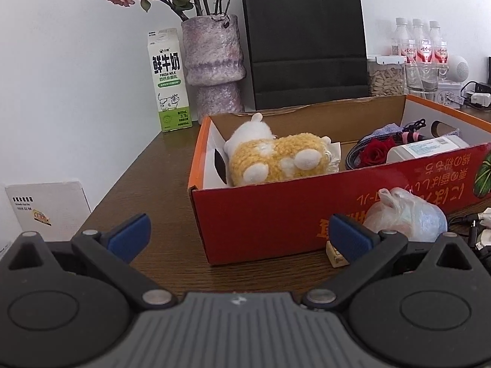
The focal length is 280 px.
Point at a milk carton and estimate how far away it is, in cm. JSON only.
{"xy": [169, 83], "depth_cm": 59.1}
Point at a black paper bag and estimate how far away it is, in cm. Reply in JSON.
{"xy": [304, 38], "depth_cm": 54.4}
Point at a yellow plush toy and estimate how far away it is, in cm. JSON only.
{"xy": [276, 158], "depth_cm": 26.5}
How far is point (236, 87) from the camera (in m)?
0.604
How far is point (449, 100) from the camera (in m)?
0.542
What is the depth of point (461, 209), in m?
0.208
